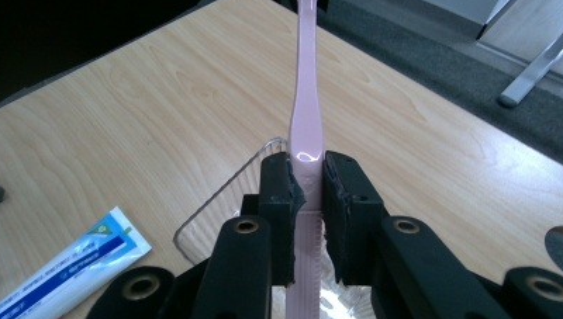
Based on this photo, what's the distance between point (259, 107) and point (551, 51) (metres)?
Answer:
about 1.509 m
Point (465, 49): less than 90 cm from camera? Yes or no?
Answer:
no
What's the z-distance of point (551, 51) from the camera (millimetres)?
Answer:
about 1269 mm
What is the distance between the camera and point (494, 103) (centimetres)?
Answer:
about 118.2 cm
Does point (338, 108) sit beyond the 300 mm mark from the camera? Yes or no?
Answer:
yes
